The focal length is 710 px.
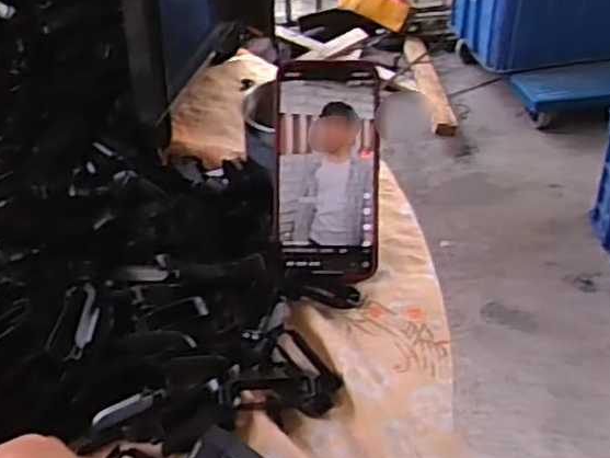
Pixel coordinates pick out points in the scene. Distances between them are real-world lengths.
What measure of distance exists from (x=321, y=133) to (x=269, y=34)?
197.7 cm

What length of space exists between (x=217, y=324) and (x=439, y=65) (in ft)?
8.116

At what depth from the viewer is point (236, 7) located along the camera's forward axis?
2307mm

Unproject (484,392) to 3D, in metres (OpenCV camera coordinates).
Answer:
(0.381, 0.348, 1.563)

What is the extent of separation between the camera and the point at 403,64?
258.6cm

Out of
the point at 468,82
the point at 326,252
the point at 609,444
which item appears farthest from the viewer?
the point at 468,82

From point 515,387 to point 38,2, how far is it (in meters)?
1.234

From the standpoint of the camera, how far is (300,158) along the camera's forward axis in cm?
52.5

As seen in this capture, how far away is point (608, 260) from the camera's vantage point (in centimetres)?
186.7

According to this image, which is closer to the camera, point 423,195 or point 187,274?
point 187,274

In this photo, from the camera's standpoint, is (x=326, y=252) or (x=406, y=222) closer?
(x=326, y=252)

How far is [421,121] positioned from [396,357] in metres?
1.760

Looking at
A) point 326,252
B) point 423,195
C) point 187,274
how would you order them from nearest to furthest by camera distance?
1. point 187,274
2. point 326,252
3. point 423,195

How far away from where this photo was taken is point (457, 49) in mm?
2666

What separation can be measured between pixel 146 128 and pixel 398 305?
23.7cm

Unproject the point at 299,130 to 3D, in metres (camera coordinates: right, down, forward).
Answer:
(-0.004, -0.073, 0.524)

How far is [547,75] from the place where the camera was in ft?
7.551

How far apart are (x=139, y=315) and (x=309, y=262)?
136mm

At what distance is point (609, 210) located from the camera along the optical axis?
6.012ft

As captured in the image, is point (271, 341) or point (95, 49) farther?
point (95, 49)

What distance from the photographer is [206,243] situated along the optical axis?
1.662 ft

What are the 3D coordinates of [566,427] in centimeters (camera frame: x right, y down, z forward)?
(52.0, 39.5, 147.6)

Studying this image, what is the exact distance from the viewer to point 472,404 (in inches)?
59.02
